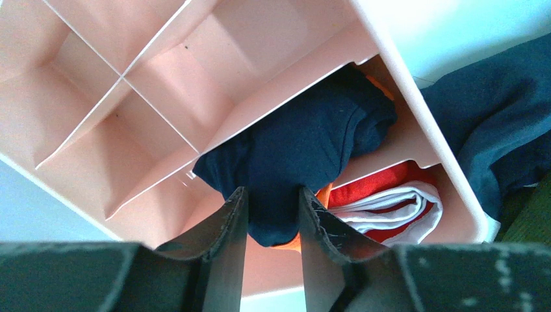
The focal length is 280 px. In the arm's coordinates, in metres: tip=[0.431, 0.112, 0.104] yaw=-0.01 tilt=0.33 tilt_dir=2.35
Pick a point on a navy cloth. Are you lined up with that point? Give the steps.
Navy cloth: pixel (292, 152)
Going straight down, the gripper lands at: (274, 192)
Offset right in the picture ≈ 0.007 m
Offset up in the picture ≈ 0.021 m
Picture right, in the arm's axes = (cos(yaw), sin(yaw)) = (cos(-0.01), sin(-0.01)) = (1.000, -0.010)
Picture up, in the arm's axes = (-sin(yaw), cos(yaw)) = (0.010, 1.000)
Move = offset right × picture right + offset up × picture up = 0.007 × (1.000, -0.010) + 0.021 × (0.010, 1.000) = (0.007, 0.021) m
Target = tip + move = (0.431, 0.112) + (0.007, 0.021) = (0.438, 0.133) m
Distance to move = √(0.007² + 0.021²) = 0.022 m
Lined up (within 0.02 m)? 0.022 ≥ 0.02, so no
